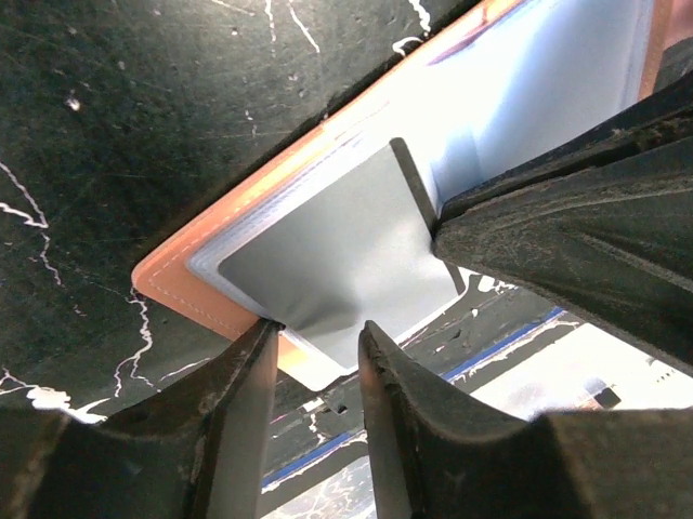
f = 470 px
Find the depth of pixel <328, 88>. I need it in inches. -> 4.0 inches or so.
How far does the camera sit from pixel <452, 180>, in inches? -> Around 5.3 inches.
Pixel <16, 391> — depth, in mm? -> The depth is 115 millimetres.
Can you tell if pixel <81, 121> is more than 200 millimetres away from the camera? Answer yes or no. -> No
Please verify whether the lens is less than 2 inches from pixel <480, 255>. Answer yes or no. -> No
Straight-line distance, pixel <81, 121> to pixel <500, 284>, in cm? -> 19.5 centimetres
